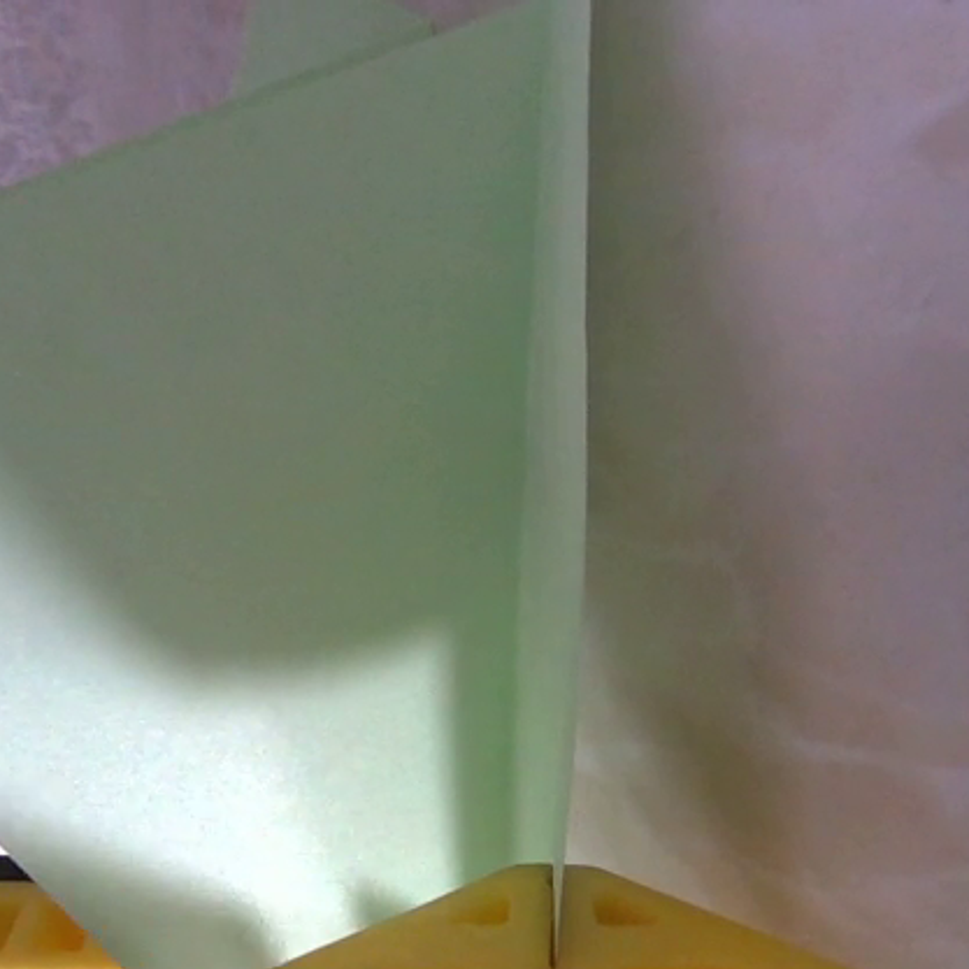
Tell me whether the jaws would still fall short of the light green paper sheet located at 194,431 once pushed 36 mm along their axis.
No.
How much should the hand move up or down, in its own frame, to line up with the light green paper sheet located at 194,431? Give it in mm. Leave out the unit. Positive means up.
46
What's the sideways correction so the jaws line up with the light green paper sheet located at 194,431? Give it in mm. Leave out the unit. Use signs: + is right.
-35
